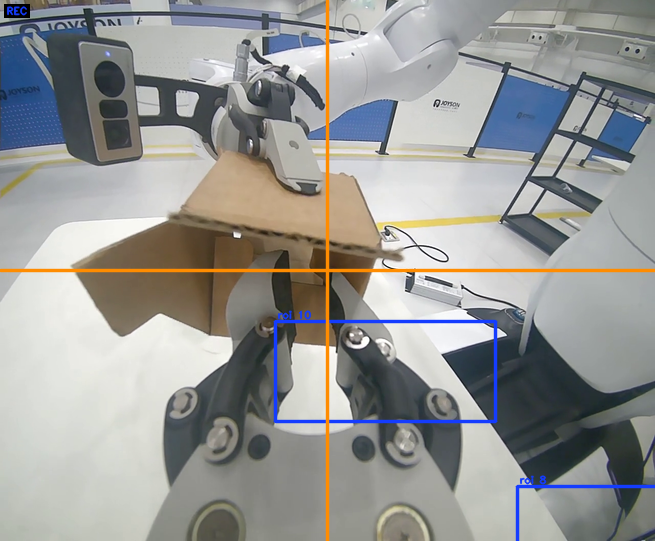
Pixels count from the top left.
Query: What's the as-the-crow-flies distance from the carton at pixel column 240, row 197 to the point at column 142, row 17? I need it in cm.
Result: About 306.9 centimeters.
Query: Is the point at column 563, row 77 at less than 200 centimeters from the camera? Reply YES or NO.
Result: NO.
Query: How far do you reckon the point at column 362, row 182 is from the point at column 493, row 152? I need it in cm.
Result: About 249.8 centimeters.
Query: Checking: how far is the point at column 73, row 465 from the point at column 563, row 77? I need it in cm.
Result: About 579.1 centimeters.
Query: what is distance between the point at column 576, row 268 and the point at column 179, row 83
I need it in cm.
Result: About 46.8 centimeters.
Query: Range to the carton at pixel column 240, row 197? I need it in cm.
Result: About 10.1 centimeters.
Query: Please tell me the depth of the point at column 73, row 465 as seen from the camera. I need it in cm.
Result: About 19.6 centimeters.
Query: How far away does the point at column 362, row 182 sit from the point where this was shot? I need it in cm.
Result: About 239.3 centimeters.
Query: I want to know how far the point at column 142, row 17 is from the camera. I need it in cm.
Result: About 181.6 centimeters.
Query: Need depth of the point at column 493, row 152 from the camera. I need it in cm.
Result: About 340.2 centimeters.
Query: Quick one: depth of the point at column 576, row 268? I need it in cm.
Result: About 28.5 centimeters.
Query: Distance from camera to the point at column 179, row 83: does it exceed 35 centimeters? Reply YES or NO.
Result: NO.
